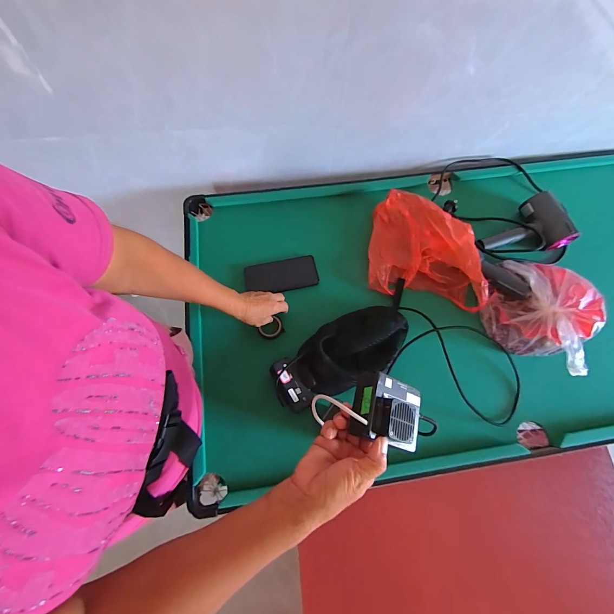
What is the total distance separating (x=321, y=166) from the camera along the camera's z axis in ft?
2.466

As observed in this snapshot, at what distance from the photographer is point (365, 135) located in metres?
0.679

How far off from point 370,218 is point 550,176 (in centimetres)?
54.5

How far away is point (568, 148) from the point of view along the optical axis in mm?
823

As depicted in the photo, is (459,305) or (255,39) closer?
(255,39)

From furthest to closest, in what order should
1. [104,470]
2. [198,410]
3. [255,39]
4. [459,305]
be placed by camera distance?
[459,305] > [255,39] > [198,410] > [104,470]

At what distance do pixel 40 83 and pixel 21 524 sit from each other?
2.204 ft

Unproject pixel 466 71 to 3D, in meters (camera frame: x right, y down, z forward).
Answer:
(0.323, -0.476, 0.619)

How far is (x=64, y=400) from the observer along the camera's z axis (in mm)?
215

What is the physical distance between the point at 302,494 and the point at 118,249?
1.101 ft

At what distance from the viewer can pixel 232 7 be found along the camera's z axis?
470 millimetres

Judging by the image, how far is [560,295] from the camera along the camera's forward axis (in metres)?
0.625

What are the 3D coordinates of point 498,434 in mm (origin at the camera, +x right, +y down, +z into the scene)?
(370, 246, 591)

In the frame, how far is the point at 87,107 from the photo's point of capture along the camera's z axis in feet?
1.865

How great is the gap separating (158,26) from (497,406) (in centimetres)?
90.8

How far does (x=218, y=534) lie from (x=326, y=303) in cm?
46.5

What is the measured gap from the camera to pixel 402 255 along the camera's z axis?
71.5 centimetres

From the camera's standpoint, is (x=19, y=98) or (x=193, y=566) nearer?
(x=193, y=566)

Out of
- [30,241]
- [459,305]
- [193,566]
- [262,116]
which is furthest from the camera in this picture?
[459,305]

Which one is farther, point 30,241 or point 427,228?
point 427,228

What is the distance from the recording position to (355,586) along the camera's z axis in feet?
2.021

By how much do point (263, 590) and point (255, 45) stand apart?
5.360 feet

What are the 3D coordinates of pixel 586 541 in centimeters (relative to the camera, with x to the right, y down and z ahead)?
(56.5, 47.4, 61.7)
